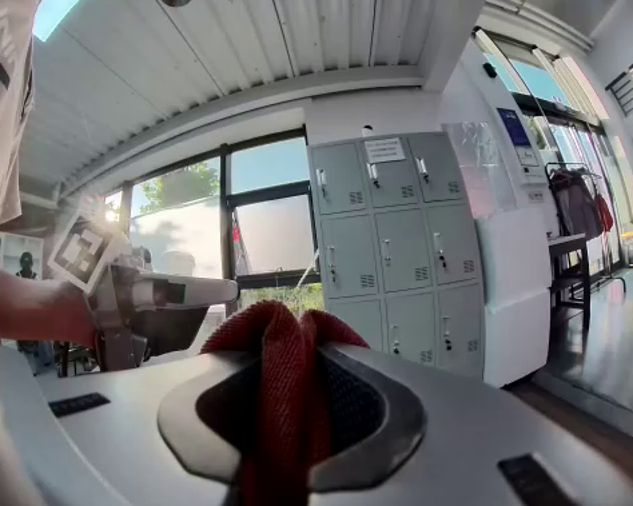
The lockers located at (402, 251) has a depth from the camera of 103.8 centimeters.
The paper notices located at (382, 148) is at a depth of 108.7 centimeters.
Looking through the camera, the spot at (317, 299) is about 179.1 centimeters away.
